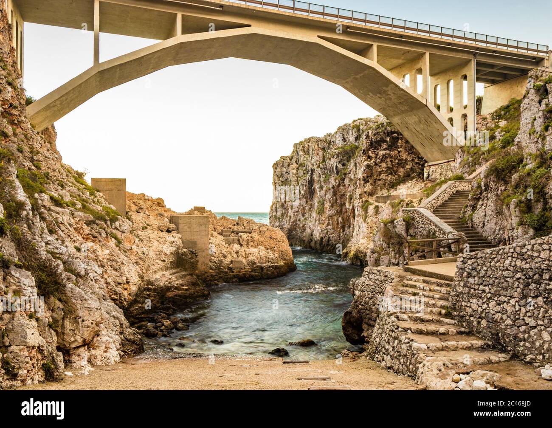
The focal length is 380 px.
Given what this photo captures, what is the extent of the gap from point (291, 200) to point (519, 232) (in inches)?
2117

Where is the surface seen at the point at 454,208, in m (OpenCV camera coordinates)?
(8.48, -0.25, 18.12)

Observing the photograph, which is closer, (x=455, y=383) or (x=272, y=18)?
(x=455, y=383)

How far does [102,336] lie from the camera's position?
930 cm

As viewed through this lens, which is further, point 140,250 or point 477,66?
point 477,66

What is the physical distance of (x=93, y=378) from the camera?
24.3 ft

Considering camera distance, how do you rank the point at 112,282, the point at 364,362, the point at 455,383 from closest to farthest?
1. the point at 455,383
2. the point at 364,362
3. the point at 112,282

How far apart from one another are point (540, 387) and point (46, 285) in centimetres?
939

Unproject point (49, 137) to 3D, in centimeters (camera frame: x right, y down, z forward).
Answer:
(-1279, -433, 2155)

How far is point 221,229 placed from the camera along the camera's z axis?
99.6ft

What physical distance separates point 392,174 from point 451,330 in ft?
100

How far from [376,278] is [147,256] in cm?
1232

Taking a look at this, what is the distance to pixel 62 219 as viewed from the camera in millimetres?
12062

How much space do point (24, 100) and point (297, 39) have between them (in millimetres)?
15825

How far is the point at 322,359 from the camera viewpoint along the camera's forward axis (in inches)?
464

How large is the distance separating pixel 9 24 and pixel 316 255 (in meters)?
35.9

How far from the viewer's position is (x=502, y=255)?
7.47 meters

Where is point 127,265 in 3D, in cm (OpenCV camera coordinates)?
(-604, 210, 1552)

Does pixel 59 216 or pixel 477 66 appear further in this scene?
pixel 477 66

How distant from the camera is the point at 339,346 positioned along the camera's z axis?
13086 millimetres

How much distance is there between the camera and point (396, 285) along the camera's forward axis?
10578mm

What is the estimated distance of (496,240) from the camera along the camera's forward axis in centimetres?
1436

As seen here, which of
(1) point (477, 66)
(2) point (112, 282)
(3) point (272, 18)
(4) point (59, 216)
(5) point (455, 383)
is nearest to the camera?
(5) point (455, 383)
